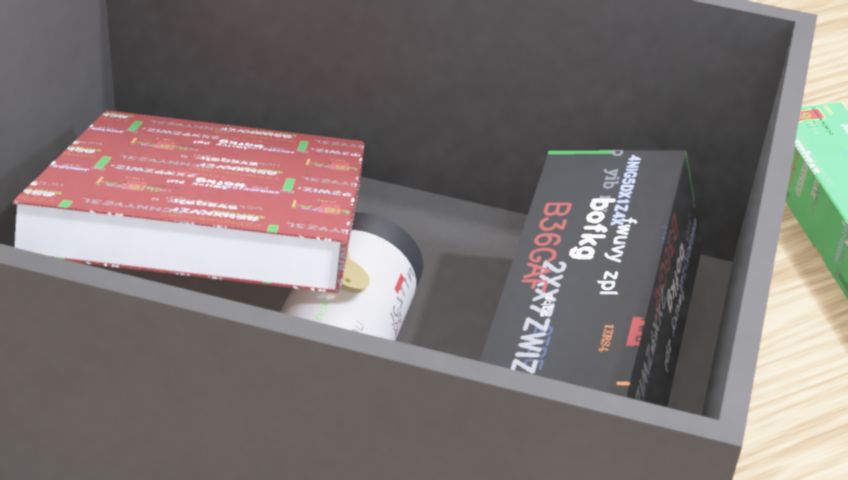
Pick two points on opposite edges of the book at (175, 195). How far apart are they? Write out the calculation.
True size ≈ 14.7 cm
Opposite edges: (35, 179), (353, 217)
Size in pixels = sqrt((353 - 35)^2 + (217 - 179)^2) = 320 px
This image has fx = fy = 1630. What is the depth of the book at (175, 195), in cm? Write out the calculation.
Depth = focal length * true size / size in pixels = 1630 * 14.7 / 320 = 74.9 cm
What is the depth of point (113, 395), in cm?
69.3
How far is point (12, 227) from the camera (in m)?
0.88
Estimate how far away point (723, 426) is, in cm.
61.6
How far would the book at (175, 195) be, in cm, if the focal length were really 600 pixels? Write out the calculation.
Depth = focal length * true size / size in pixels = 600 * 14.7 / 320 = 27.6 cm
